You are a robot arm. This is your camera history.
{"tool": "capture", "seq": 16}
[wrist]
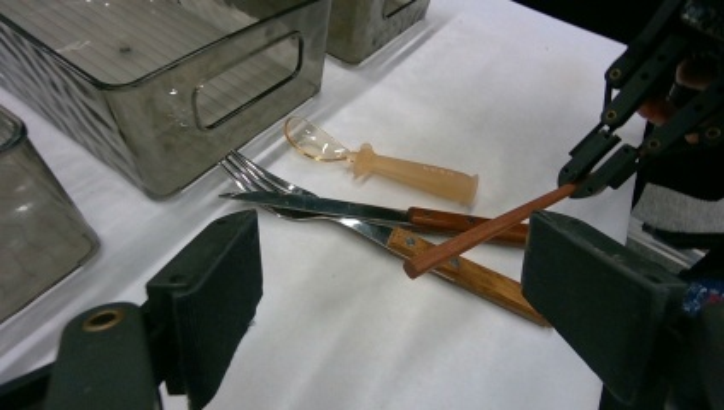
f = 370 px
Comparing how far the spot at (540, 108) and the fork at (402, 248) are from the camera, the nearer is the fork at (402, 248).
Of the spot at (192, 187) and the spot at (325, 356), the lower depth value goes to the spot at (325, 356).
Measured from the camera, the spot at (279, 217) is 214 mm away.
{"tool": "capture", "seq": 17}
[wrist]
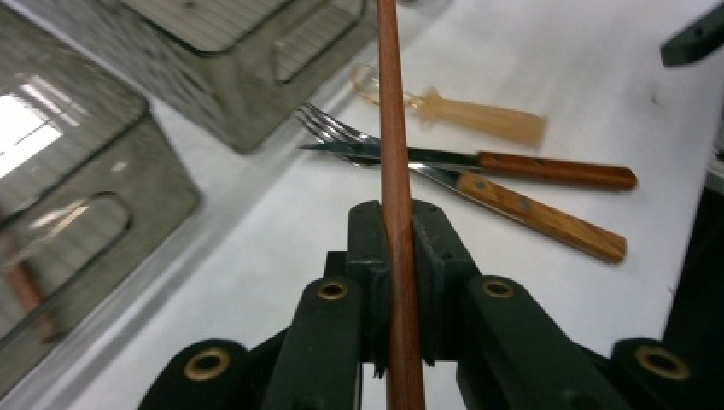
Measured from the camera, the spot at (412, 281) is 88 mm away.
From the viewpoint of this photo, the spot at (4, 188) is 203 mm away.
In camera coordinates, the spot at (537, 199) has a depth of 225 mm.
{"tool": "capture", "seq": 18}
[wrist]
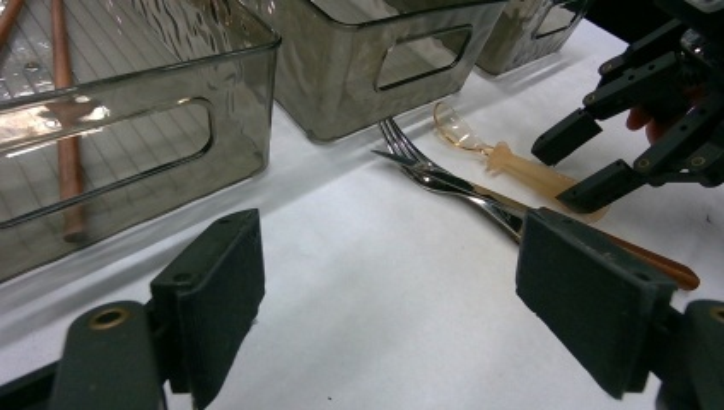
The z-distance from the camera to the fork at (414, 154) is 239 mm.
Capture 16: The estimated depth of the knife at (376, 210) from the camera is 217 mm.
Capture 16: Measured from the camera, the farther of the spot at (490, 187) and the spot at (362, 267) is the spot at (490, 187).
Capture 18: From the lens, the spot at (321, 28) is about 176 mm away.
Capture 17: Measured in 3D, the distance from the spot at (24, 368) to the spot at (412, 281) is 182 mm.
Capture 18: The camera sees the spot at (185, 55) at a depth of 230 mm.
